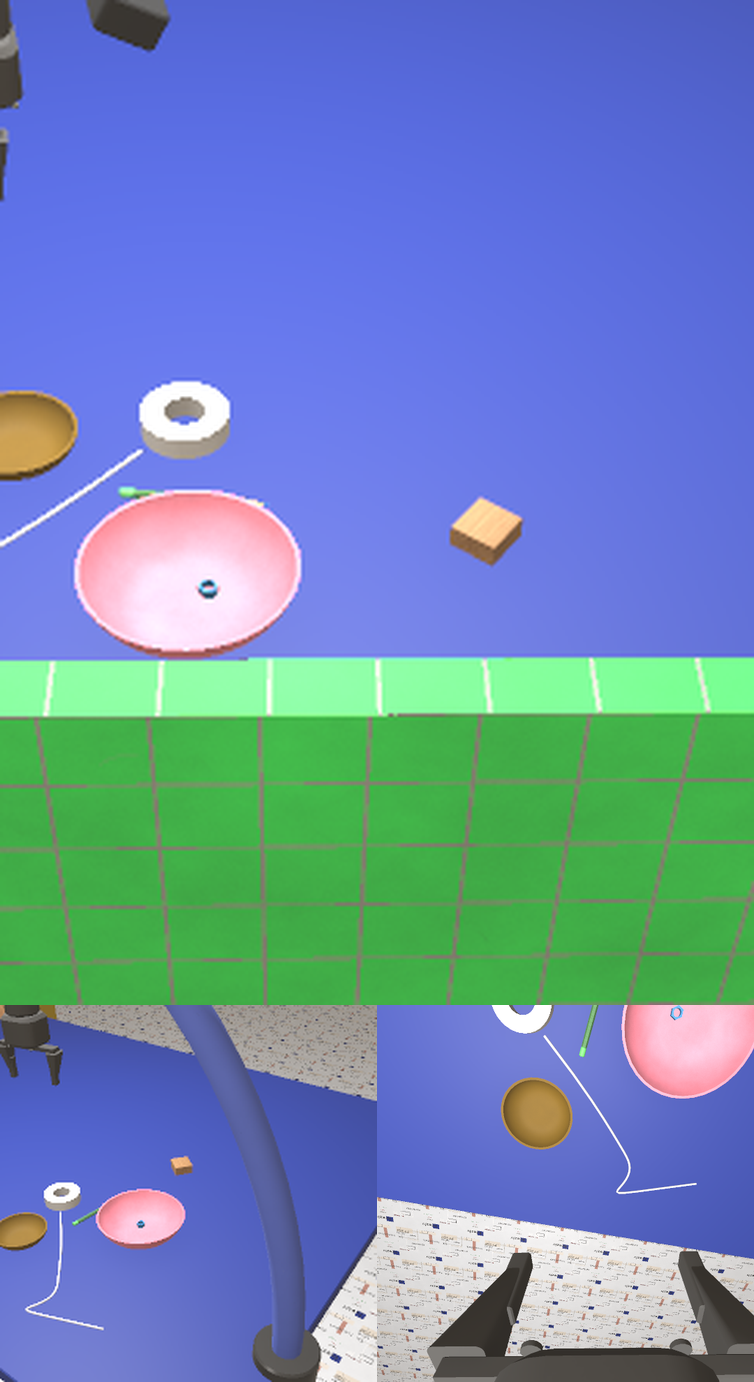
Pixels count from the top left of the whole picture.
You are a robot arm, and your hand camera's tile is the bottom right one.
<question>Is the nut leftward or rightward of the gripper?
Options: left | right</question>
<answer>right</answer>
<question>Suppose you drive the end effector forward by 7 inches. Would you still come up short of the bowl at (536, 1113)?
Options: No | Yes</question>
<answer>Yes</answer>
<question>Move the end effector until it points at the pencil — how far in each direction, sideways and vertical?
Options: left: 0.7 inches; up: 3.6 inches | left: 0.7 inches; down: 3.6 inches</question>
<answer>left: 0.7 inches; up: 3.6 inches</answer>
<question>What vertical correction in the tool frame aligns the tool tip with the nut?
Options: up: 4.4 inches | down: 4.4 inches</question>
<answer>up: 4.4 inches</answer>
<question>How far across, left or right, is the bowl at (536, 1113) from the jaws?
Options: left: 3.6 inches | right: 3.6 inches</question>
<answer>left: 3.6 inches</answer>
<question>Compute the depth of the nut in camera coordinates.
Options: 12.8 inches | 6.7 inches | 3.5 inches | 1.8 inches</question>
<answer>12.8 inches</answer>
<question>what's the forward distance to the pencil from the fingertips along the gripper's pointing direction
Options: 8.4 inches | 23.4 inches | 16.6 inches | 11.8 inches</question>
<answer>11.8 inches</answer>
